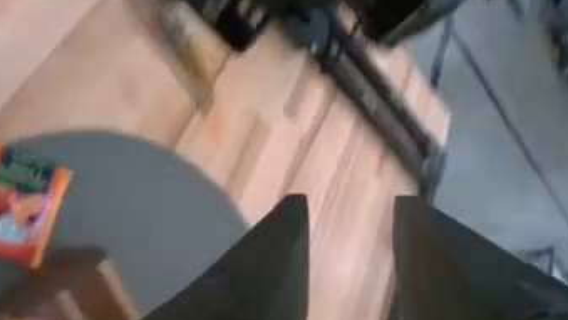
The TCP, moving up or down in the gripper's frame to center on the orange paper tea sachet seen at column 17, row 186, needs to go 126 mm down.
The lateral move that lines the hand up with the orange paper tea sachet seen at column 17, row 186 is 224 mm to the left.
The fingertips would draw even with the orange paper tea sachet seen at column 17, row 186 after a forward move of 261 mm.
